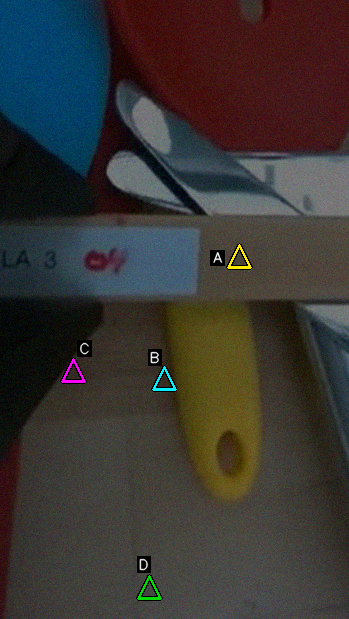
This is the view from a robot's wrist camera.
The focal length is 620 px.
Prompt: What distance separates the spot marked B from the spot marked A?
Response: 3.7 cm

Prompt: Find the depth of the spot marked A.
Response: 10.9 cm

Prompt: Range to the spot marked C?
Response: 13.1 cm

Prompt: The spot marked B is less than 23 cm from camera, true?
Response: yep

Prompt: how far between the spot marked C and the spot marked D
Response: 4.6 cm

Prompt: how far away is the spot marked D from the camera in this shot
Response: 13.3 cm

